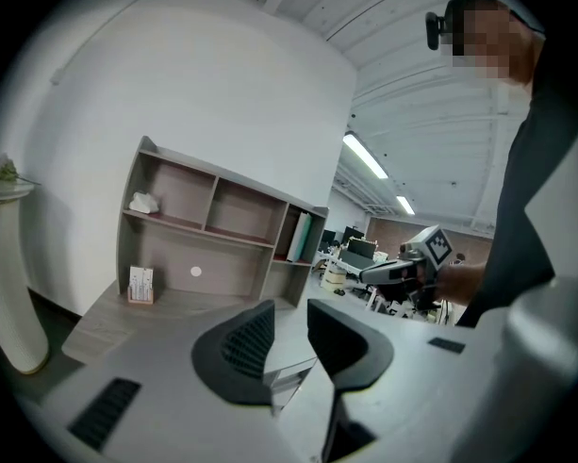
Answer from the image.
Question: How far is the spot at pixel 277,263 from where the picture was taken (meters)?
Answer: Its depth is about 0.809 meters.

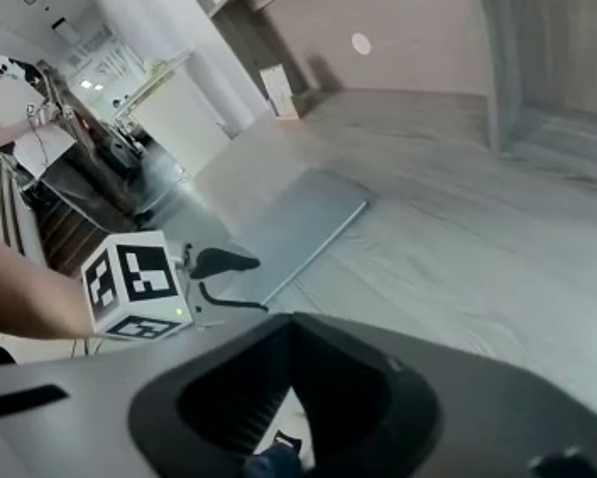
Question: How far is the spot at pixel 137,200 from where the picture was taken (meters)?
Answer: Its depth is about 2.592 meters.

